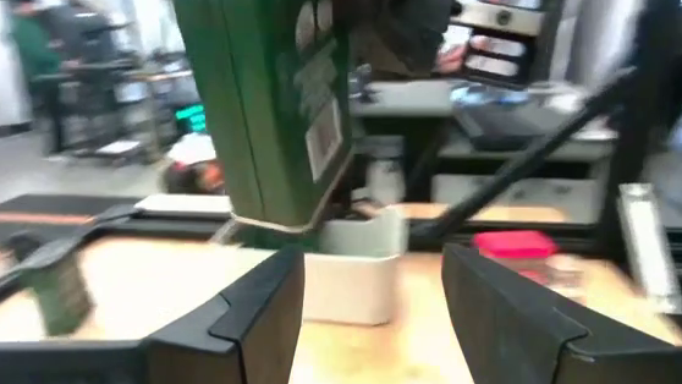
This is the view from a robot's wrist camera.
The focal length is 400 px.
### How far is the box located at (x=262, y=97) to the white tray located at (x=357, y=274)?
28.7 cm

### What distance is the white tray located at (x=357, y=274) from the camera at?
37.2 cm

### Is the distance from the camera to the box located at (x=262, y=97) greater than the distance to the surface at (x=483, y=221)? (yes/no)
no

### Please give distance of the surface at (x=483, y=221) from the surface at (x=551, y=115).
54.7 cm

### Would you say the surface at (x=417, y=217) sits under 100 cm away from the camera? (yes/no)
yes

